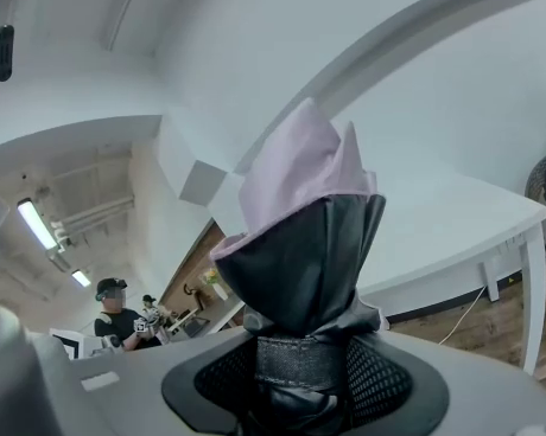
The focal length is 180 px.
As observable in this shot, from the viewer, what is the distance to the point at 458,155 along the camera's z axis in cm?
52.1

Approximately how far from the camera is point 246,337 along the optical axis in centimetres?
8.4

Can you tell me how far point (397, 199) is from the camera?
0.747 m

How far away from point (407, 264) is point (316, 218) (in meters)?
0.416

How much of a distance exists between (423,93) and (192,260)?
260.0 centimetres

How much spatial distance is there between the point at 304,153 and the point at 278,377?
123 millimetres

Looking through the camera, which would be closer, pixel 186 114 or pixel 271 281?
pixel 271 281

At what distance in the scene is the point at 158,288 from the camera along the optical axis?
3598 millimetres

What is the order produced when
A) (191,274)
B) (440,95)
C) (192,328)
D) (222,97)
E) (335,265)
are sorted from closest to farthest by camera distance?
(335,265)
(440,95)
(222,97)
(192,328)
(191,274)

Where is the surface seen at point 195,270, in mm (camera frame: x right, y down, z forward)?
(-1056, 683, 2282)

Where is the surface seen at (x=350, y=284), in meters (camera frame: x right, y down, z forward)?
(0.039, 0.034, 0.082)

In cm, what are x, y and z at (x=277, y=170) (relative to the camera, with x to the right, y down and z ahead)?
(0.2, -2.6, 9.5)

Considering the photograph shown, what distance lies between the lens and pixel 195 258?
2.165 m

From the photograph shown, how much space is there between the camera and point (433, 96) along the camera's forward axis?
51.4 cm

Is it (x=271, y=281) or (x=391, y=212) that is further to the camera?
(x=391, y=212)

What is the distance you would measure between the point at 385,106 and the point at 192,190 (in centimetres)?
121.5

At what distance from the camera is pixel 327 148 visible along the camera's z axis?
3.66 inches

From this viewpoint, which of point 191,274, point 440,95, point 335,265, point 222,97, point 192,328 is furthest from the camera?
point 191,274

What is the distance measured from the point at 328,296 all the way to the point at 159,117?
155.6cm

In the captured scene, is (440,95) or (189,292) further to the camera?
(189,292)

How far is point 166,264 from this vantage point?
2614 mm

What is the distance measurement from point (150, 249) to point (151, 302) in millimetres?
1091

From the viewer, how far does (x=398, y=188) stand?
2.397 feet
